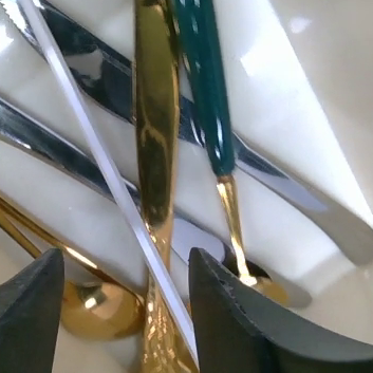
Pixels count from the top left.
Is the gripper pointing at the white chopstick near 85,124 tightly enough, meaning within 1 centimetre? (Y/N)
N

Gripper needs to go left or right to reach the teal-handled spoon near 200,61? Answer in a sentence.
The lateral correction needed for the teal-handled spoon near 200,61 is to the right.

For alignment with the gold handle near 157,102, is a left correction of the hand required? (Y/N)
N

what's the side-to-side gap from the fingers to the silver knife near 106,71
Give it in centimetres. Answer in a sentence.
The left-right offset of the silver knife near 106,71 with respect to the end effector is 0.8 centimetres left.

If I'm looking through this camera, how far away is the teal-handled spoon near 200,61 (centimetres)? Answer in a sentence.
Looking through the camera, the teal-handled spoon near 200,61 is about 16.1 centimetres away.

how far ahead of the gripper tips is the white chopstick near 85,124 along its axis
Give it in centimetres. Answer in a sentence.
The forward distance from the fingertips along the tool axis to the white chopstick near 85,124 is 5.2 centimetres.

